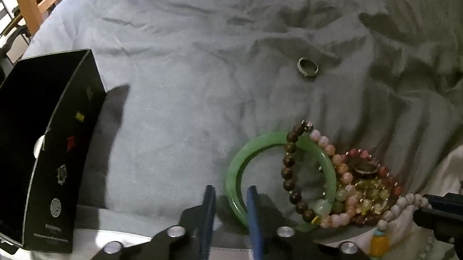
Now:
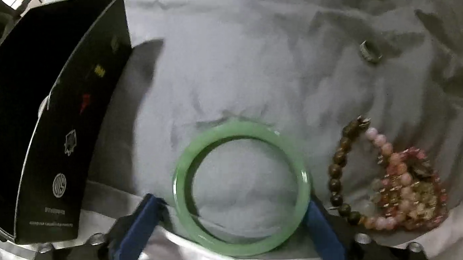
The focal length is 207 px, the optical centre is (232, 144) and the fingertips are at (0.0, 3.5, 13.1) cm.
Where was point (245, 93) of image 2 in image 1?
[193, 123]
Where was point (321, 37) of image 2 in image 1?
[258, 63]
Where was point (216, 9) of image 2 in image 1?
[169, 52]
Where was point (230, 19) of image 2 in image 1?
[181, 60]
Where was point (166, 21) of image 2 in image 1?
[130, 67]
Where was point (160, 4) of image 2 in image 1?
[125, 51]
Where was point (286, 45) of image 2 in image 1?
[227, 76]
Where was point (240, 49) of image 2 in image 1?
[189, 86]
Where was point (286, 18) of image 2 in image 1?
[228, 51]
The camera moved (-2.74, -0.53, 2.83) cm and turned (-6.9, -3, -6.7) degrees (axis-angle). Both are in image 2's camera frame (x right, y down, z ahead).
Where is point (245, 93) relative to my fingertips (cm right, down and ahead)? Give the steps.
Same point in image 1: (193, 123)
Lens distortion: small
Corrected for the turn = (193, 123) rotated by (6.9, 3, 6.7) degrees = (208, 94)
Parallax in x = 208 − 245 = -37 px
Pixels from centre = 208 − 232 = -24 px
Depth = (focal length × move right − pixels from centre × move ahead) ÷ parallax = (207 × (-2.74) − (-24) × 2.83) ÷ (-37) = (-567.18 − (-67.92)) ÷ (-37) = -499.26 ÷ (-37) = 13.5 cm
Right of the camera = (x − centre x) × depth ÷ focal length = (245 − 232) × 13.5 ÷ 207 = 0.8 cm
Down from the camera = (y − centre y) × depth ÷ focal length = (93 − 144) × 13.5 ÷ 207 = -3.3 cm
From the fingertips = (right, down, depth) − fingertips = (0.8, -3.3, 13.5) − (0.0, 3.5, 13.1) = (0.8, -6.8, 0.4) cm
Would the fingertips close on that exact spot? no
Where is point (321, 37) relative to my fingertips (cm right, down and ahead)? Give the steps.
Same point in image 1: (258, 63)
Lens distortion: too large to triangulate
Depth by eye ≈ 13.6 cm
Right of the camera ≈ 7.0 cm
Down from the camera ≈ -8.5 cm
From the fingertips = (right, down, depth) − fingertips = (7.0, -8.5, 13.6) − (0.0, 3.5, 13.1) = (7.0, -12.0, 0.5) cm
Would the fingertips close on that exact spot? no
